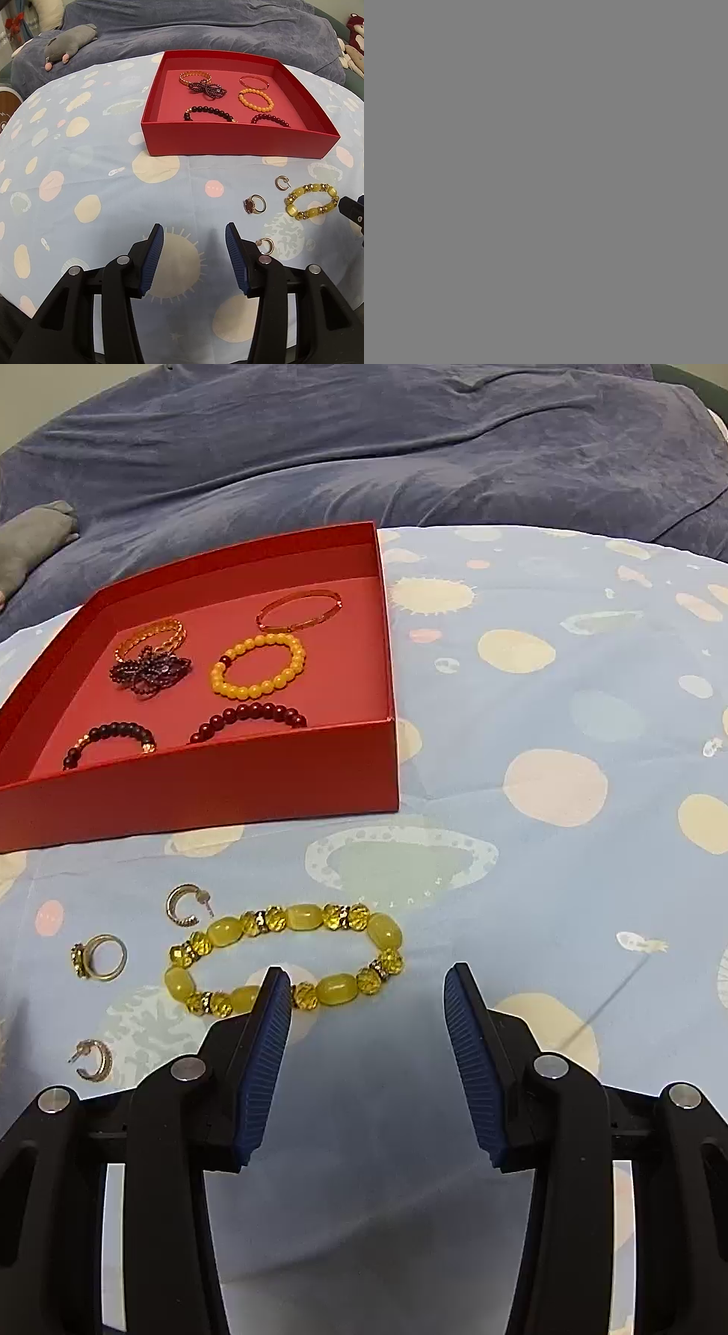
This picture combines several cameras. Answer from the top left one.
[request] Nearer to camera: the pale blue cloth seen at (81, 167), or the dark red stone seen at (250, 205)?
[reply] The dark red stone sits closer.
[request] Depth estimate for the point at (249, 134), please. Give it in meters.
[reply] Estimated at 0.159 m.
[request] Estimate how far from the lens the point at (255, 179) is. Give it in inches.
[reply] Estimated at 6.9 in.
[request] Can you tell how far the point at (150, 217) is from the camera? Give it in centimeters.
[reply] 16.0 cm, roughly.
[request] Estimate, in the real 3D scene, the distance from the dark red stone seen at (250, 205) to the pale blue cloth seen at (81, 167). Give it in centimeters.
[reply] ~20.3 cm
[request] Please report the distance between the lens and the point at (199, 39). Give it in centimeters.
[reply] 62.3 cm from the camera.
